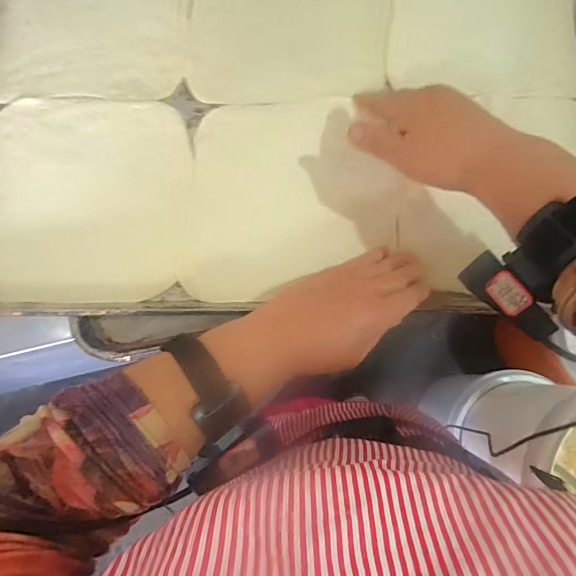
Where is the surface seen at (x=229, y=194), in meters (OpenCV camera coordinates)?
(-0.052, -0.086, 0.394)

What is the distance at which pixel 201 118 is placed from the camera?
40.6cm

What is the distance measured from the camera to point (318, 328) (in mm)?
303

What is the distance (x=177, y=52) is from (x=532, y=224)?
1.166ft

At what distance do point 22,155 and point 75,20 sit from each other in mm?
141

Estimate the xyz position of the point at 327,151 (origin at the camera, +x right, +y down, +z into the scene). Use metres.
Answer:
(0.038, -0.126, 0.391)

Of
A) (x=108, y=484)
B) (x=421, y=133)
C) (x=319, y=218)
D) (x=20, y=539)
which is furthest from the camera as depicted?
(x=319, y=218)

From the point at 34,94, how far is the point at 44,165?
0.076 m

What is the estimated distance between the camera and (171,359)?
0.287 m

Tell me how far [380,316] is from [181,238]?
0.196m

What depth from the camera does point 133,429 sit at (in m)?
0.254

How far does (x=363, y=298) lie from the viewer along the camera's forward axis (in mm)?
321

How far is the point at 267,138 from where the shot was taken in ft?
1.310

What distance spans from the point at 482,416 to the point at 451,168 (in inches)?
28.16

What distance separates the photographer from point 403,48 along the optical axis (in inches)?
15.84

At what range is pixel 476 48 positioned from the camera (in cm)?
38.9

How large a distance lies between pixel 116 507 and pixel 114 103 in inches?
13.49

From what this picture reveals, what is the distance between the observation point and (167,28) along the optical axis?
1.362 feet

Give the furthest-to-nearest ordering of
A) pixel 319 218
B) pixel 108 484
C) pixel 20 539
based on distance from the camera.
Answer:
pixel 319 218 → pixel 108 484 → pixel 20 539

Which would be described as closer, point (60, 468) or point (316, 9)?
point (60, 468)

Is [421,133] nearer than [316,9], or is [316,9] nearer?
[421,133]

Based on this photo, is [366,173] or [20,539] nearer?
[20,539]

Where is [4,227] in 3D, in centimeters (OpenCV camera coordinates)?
(-25.2, -5.4, 39.4)
